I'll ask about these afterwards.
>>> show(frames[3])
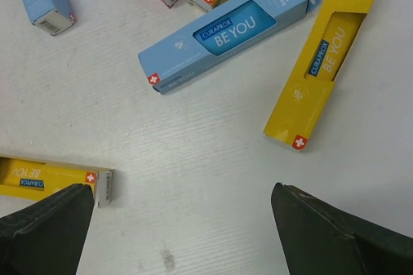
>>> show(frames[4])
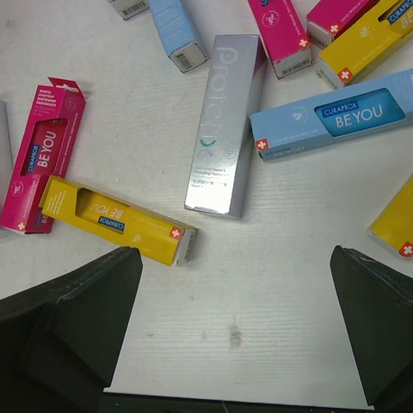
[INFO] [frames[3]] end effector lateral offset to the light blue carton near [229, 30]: 2 inches right
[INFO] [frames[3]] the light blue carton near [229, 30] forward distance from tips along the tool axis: 7 inches
